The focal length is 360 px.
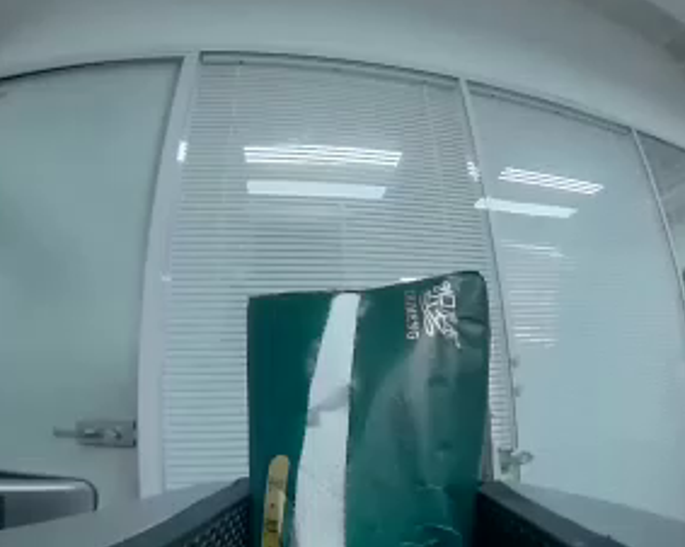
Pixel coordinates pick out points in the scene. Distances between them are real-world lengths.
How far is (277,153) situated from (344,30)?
0.653 meters

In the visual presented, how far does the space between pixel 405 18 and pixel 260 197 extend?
1.093 meters

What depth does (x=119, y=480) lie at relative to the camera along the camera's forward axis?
0.811 metres

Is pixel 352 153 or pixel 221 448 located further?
pixel 352 153

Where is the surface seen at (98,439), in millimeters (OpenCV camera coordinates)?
(-660, 430, 831)

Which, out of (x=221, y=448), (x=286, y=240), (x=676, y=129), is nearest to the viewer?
(x=221, y=448)

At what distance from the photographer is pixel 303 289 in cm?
106.4

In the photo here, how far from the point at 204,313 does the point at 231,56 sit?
94.4cm

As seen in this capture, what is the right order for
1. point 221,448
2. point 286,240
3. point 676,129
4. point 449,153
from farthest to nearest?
point 676,129 → point 449,153 → point 286,240 → point 221,448

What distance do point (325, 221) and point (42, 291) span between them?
874 millimetres

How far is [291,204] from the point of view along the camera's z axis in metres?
1.137

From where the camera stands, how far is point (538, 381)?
3.570ft

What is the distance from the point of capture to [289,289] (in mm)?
1057

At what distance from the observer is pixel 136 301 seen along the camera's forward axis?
3.119 ft

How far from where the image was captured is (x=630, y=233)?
1363 millimetres

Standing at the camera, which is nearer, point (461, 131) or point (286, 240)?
point (286, 240)

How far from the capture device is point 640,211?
1.420m

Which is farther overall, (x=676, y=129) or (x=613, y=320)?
(x=676, y=129)

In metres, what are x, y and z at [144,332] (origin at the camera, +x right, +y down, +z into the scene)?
(-0.534, 0.153, 0.919)

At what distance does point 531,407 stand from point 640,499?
69.9cm

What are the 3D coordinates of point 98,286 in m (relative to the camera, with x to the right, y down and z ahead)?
(-0.693, 0.030, 0.944)

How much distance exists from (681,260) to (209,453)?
215.5 cm

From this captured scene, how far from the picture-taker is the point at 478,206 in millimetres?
1251
